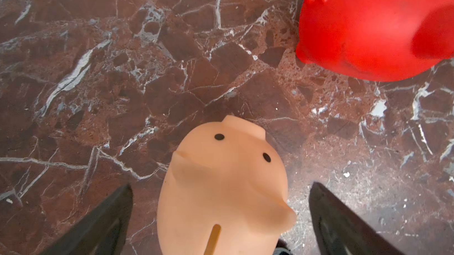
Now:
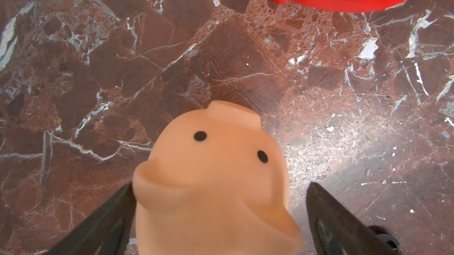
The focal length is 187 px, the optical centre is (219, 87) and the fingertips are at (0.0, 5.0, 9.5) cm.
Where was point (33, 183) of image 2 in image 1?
[72, 193]
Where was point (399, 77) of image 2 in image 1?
[406, 135]
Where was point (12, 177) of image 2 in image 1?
[54, 185]
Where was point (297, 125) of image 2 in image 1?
[317, 167]
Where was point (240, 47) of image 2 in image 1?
[271, 94]
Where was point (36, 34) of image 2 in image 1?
[106, 64]
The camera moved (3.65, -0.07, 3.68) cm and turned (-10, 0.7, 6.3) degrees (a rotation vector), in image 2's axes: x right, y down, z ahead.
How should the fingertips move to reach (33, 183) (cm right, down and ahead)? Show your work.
In image 1: (72, 193)
Lens distortion: small
With the camera's turn undone = (72, 193) rotated by (10, -0.7, -6.3) degrees = (91, 168)
Parallax in x = 91 - 33 = 58 px
Pixels from centre = 91 - 219 = -128 px
Depth = (focal length * move right - pixels from centre * move ahead) / parallax = (187 * 3.65 - (-128) * 3.68) / 58 = (682.55 - (-471.04)) / 58 = 1153.59 / 58 = 19.9 cm
Right of the camera ~ -19.9 cm
Down from the camera ~ 9.6 cm
From the fingertips = (right, down, depth) - fingertips = (-19.9, 9.6, 19.9) - (0.0, 5.0, 9.5) = (-19.9, 4.6, 10.4) cm
Between the fingers? no
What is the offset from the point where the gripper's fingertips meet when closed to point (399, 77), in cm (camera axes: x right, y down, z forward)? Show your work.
In image 1: (406, 135)
Lens distortion: small
With the camera's turn undone = (406, 135) rotated by (10, -0.7, -6.3) degrees = (400, 81)
Parallax in y = 81 - 77 = 4 px, too small to triangulate
Estimated depth ~ 17.6 cm
Right of the camera = (x - centre x) * depth / focal length = (399 - 219) * 17.6 / 187 = 16.9 cm
Down from the camera = (y - centre y) * depth / focal length = (77 - 87) * 17.6 / 187 = -0.9 cm
From the fingertips = (right, down, depth) - fingertips = (16.9, -0.9, 17.6) - (0.0, 5.0, 9.5) = (16.9, -5.9, 8.1) cm
Between the fingers? no
